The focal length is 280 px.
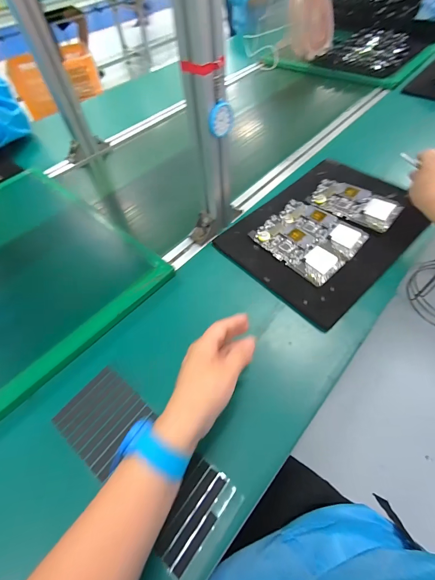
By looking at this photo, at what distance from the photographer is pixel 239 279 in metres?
0.459

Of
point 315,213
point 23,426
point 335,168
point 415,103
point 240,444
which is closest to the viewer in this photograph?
point 240,444

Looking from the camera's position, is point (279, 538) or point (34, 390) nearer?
point (279, 538)

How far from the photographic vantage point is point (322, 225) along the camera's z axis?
0.499 m

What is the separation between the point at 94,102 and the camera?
2023 mm

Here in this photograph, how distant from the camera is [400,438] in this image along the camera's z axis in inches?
38.26

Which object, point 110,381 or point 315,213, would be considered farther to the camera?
point 315,213

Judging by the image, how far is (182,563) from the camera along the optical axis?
0.912 ft

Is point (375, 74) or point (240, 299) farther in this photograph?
point (375, 74)

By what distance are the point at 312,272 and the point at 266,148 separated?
2.856 ft

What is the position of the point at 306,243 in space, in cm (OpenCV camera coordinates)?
(15.1, -7.8, 47.6)

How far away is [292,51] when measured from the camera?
0.944 metres

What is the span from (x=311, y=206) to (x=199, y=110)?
0.266 meters

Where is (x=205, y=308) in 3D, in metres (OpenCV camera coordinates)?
(-0.019, 0.028, 0.437)

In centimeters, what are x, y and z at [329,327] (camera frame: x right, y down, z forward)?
(16.1, 5.3, 40.3)

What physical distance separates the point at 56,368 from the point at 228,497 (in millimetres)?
281

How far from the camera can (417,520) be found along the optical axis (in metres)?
0.839

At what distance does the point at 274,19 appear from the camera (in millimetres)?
1198

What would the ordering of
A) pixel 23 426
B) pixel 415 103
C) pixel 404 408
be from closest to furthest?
pixel 23 426, pixel 415 103, pixel 404 408

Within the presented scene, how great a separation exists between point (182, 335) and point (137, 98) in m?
2.383

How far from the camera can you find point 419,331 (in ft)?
3.535

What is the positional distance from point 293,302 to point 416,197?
0.794 feet

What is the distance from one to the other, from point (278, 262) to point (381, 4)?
4.042 ft
